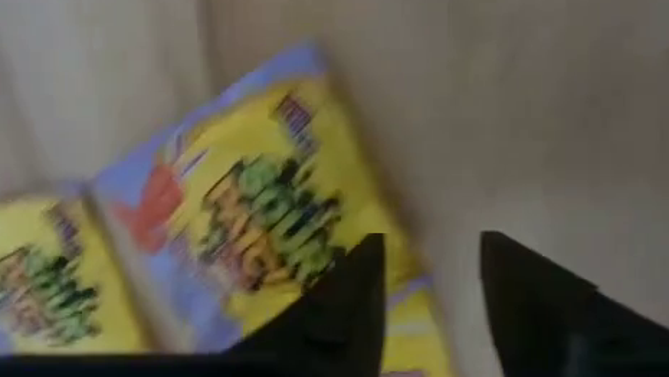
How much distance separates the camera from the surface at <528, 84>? 11.1 centimetres
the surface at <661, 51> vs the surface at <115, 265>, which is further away the surface at <115, 265>
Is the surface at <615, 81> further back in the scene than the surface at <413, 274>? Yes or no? no
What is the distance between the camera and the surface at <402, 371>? 15.1 centimetres
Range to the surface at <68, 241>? 16.7 centimetres
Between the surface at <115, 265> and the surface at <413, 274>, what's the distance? 10.3 centimetres
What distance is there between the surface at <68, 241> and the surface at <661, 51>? 18.6 centimetres
